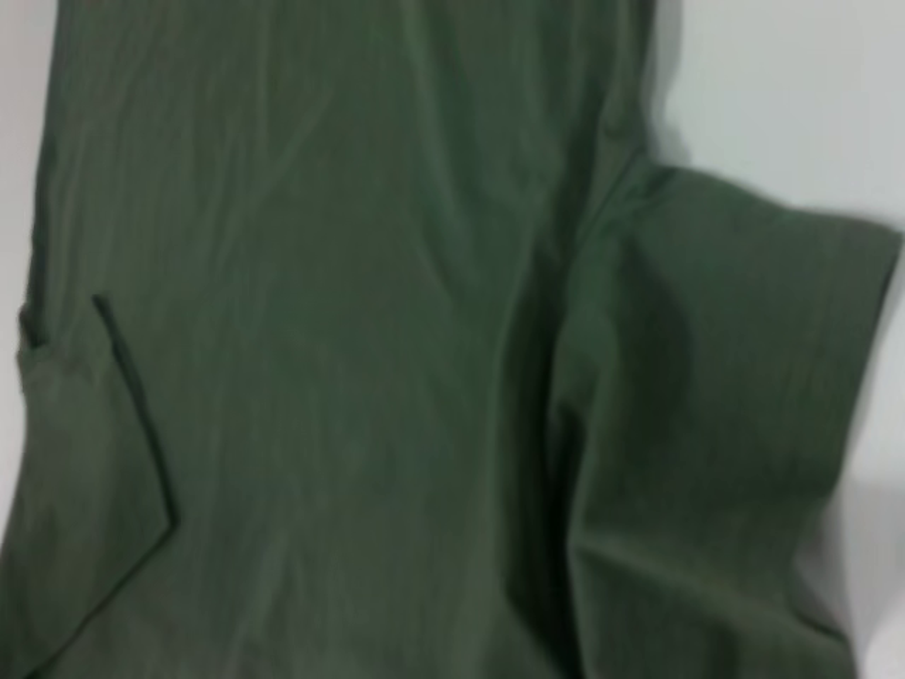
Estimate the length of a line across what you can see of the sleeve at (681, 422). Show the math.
Real size ≈ 9.9 cm
Edge pixels: (550, 409), (845, 440)
Apparent size = √((845 - 550)² + (440 - 409)²) = 297 px
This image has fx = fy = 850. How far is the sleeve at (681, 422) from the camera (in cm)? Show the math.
Depth = focal length · real size / apparent size = 850 · 9.9 / 297 = 28.3 cm
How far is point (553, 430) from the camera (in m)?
0.307
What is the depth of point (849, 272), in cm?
24.9
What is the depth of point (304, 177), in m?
0.435
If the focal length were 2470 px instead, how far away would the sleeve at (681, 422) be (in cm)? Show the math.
Depth = focal length · real size / apparent size = 2470 · 9.9 / 297 = 82.3 cm
